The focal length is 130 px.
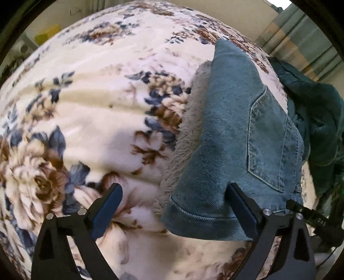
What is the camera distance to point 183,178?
110 millimetres

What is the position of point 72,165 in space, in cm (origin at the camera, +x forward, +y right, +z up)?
(14.2, -14.1, -2.7)

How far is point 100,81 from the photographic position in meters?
0.194

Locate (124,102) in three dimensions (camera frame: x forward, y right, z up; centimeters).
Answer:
(19.4, -7.9, 6.8)

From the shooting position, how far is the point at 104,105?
183 millimetres

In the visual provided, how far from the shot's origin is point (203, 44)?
0.354 meters

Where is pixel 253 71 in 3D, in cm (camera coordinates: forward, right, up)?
(13.1, 10.6, 9.8)

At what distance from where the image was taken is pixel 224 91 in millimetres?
115

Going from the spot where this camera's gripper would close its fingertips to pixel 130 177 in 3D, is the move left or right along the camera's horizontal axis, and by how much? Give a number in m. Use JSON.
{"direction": "left", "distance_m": 0.057}

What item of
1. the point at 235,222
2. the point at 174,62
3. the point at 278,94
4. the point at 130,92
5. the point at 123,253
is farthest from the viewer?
the point at 278,94

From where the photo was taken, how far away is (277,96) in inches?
16.66

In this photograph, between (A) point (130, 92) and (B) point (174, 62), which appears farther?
(B) point (174, 62)

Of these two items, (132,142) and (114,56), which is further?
(114,56)

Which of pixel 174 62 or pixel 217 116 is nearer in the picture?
pixel 217 116

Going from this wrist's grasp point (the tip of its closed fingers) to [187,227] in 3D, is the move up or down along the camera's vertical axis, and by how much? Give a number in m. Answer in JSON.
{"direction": "down", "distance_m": 0.034}

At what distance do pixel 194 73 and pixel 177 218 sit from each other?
0.955 feet

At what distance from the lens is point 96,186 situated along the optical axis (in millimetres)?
147

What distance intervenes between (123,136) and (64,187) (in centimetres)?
11.8

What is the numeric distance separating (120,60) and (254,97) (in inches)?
10.45

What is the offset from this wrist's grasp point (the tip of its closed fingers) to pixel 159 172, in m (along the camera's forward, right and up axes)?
(0.049, -0.019, -0.003)

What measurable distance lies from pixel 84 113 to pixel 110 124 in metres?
0.052

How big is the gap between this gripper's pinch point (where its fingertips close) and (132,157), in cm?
7.3

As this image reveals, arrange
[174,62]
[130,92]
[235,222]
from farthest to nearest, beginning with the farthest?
[174,62], [130,92], [235,222]

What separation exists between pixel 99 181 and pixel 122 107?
11.6cm

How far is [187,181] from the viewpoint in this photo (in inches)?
4.12

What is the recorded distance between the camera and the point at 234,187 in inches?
3.73

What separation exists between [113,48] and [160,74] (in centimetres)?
15.4
